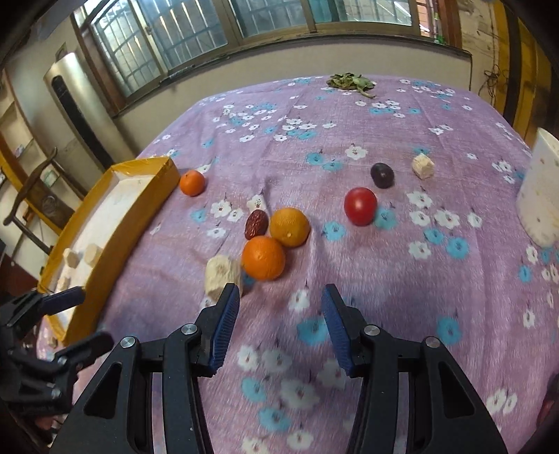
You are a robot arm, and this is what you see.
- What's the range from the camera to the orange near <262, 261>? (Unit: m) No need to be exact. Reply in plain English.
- About 0.15 meters from the camera.
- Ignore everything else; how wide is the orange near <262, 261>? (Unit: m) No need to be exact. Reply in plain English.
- It measures about 0.03 meters.
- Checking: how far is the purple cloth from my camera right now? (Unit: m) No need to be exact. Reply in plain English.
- 0.13 meters or so.
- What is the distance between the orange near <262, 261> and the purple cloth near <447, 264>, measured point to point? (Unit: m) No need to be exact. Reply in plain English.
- I get 0.15 meters.
